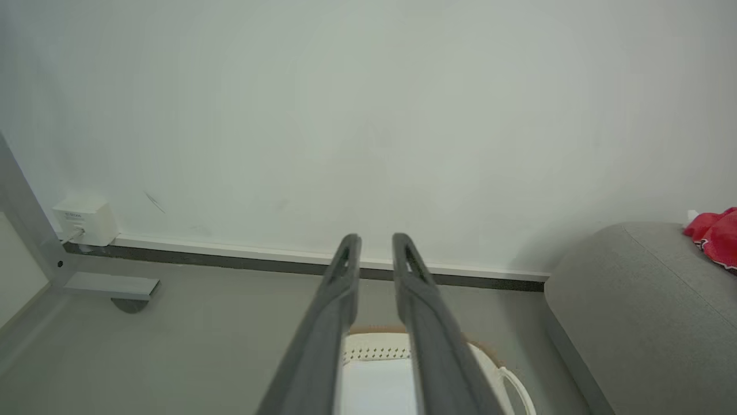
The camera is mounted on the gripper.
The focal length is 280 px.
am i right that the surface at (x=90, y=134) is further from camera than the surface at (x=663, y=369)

Yes

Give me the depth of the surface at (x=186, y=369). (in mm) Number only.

500

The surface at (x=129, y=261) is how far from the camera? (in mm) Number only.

652

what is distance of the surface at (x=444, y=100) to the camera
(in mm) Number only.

503

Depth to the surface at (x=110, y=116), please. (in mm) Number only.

490

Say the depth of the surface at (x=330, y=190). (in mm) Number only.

597

